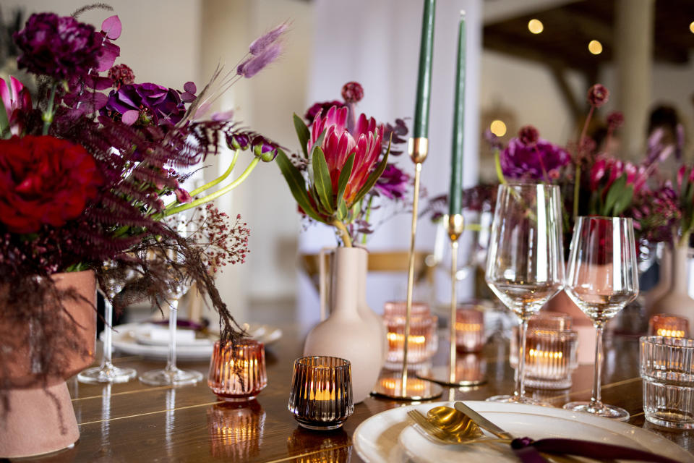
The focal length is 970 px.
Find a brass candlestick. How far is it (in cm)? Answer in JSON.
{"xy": [400, 380], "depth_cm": 117.4}
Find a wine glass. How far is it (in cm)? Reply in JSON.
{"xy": [525, 259], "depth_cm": 105.2}
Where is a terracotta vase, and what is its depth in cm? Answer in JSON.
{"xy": [350, 324], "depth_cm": 105.1}
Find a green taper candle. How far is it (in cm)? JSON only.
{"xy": [458, 125], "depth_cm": 117.2}
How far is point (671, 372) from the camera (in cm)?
101.4
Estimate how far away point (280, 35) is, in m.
0.939
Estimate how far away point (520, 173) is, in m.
1.351
